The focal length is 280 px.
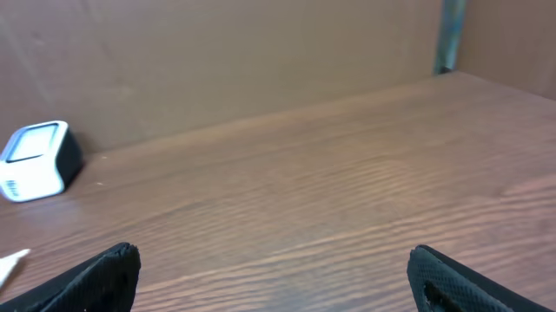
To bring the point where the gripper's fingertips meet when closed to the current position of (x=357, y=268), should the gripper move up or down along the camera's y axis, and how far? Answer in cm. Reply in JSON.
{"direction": "down", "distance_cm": 7.3}

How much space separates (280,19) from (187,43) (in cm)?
18.2

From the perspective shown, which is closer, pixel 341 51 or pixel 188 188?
pixel 188 188

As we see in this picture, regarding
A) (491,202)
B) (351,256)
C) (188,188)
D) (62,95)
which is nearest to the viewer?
(351,256)

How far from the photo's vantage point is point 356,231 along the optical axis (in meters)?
0.304

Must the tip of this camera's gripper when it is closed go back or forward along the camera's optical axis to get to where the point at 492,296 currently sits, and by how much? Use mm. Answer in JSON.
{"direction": "back", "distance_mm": 34}

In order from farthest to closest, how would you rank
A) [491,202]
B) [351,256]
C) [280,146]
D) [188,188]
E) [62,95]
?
[62,95] > [280,146] > [188,188] > [491,202] > [351,256]

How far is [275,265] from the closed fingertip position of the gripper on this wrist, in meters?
0.203

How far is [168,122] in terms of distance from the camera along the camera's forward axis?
1.953 ft

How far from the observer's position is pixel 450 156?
389 mm

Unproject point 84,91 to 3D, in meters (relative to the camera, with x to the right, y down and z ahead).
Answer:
(-0.365, -0.122, 0.535)

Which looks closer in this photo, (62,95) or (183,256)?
(183,256)

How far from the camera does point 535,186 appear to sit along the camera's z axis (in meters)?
0.315

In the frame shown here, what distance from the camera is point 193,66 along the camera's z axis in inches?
21.60

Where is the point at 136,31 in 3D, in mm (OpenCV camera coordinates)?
(-249, -221, 501)

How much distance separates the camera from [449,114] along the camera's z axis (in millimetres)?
491

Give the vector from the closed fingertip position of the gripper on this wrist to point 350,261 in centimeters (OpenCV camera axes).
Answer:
(7.3, 6.9, 17.9)

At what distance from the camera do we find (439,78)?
64.4cm

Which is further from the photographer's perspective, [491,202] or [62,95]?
[62,95]

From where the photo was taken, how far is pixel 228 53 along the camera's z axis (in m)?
0.548

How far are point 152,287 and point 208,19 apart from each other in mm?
446

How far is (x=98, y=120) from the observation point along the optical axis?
22.30 inches

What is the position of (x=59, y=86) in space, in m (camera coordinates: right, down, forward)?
(-0.405, -0.129, 0.522)

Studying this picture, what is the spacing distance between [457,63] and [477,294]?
0.746 metres

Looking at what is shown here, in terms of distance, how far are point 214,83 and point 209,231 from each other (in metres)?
0.337

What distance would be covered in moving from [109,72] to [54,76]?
9.6 centimetres

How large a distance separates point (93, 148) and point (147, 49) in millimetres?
246
